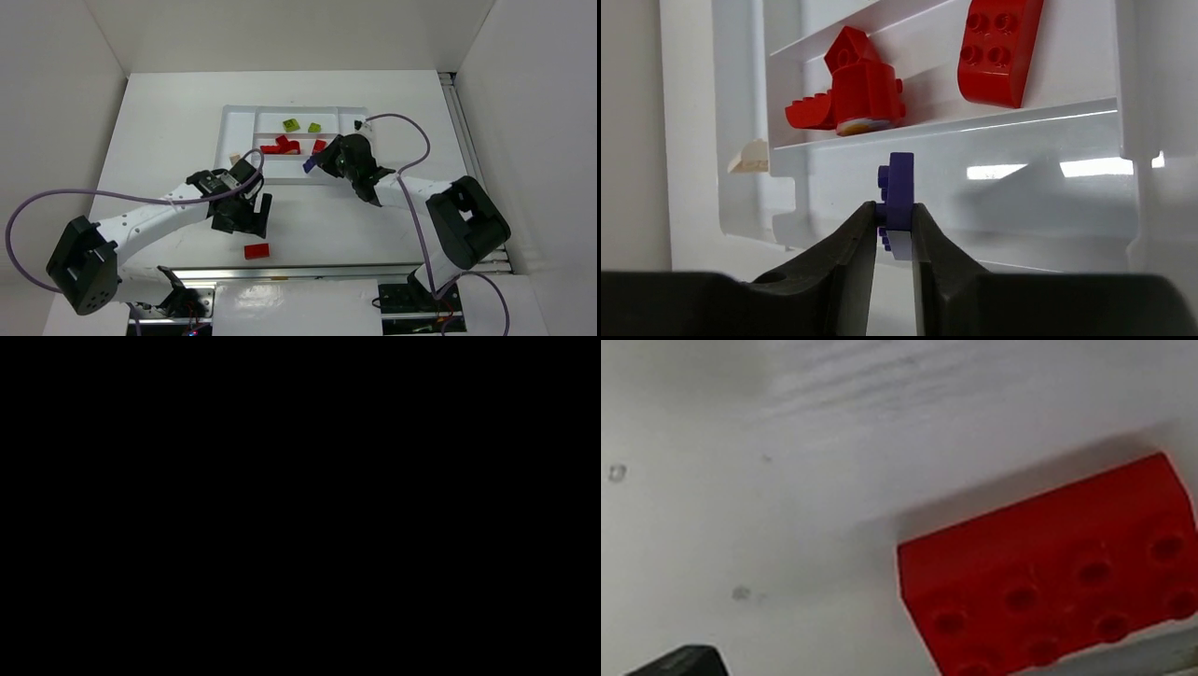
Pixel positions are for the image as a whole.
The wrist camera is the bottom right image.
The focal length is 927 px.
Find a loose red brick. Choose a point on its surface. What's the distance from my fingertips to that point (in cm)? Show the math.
Where the fingertips would meet: pixel (967, 670), depth: about 14.9 cm
Loose red brick: pixel (1058, 571), depth: about 19.4 cm
Ahead = object depth - fingertip depth = 19.4 - 14.9 = 4.5 cm
Right of the fingertips: about 1.7 cm
Down from the fingertips: about -1.6 cm
Straight-line distance = sqrt(ahead^2 + right^2 + down^2) = sqrt(4.5^2 + 1.7^2 + (-1.6)^2) = 5.1 cm
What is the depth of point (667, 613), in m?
0.210
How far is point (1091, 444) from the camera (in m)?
0.200
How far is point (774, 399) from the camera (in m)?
0.183
